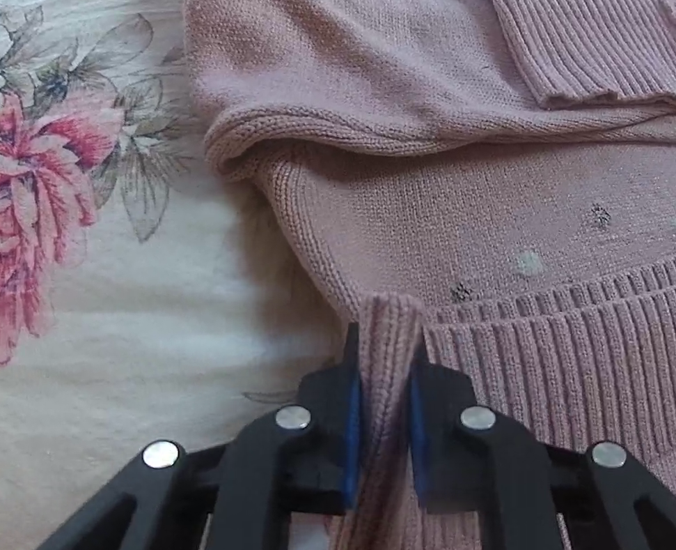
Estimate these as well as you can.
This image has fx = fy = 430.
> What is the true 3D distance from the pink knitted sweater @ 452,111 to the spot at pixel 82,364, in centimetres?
Around 17.9 cm.
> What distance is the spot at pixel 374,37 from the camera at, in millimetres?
Around 181 mm.
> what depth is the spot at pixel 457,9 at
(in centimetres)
The depth is 21.5 cm.
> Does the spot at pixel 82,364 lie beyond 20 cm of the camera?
no
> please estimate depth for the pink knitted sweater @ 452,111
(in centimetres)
Depth: 16.9 cm.
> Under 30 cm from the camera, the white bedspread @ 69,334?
yes
